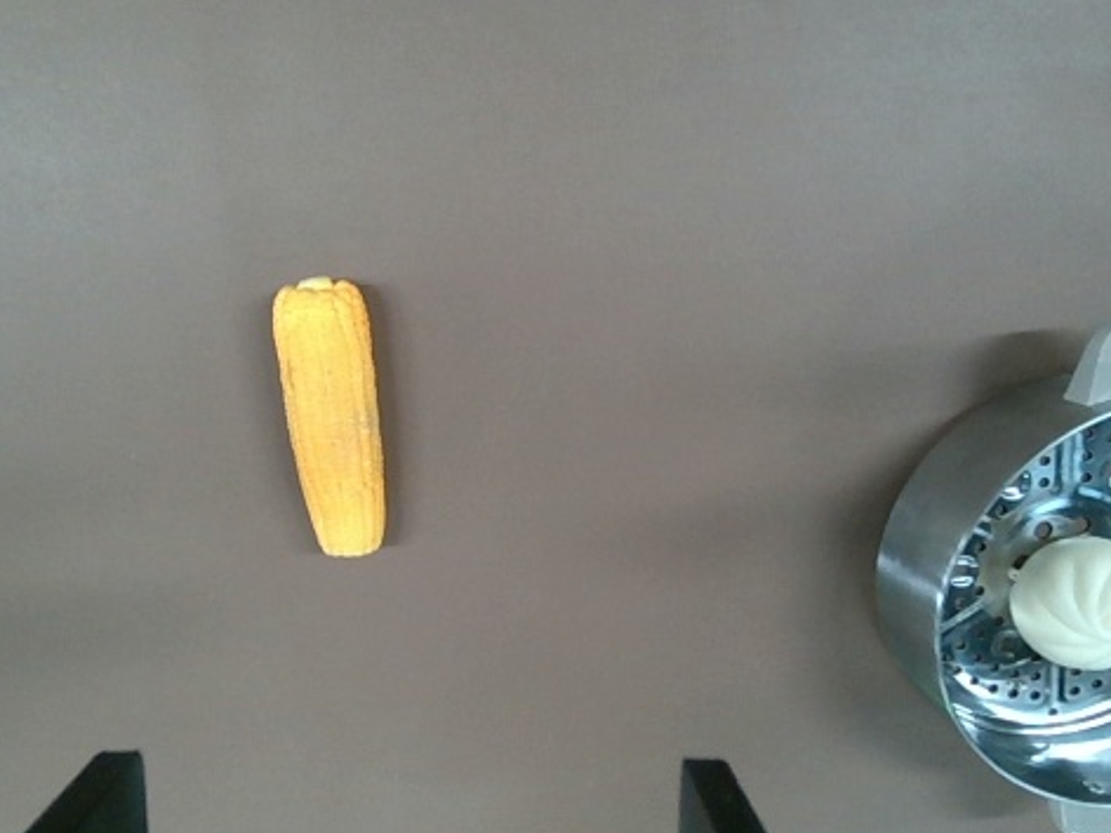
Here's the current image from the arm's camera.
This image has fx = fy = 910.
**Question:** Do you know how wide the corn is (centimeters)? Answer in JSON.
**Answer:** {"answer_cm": 4.8}

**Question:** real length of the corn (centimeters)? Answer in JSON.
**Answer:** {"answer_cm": 15.3}

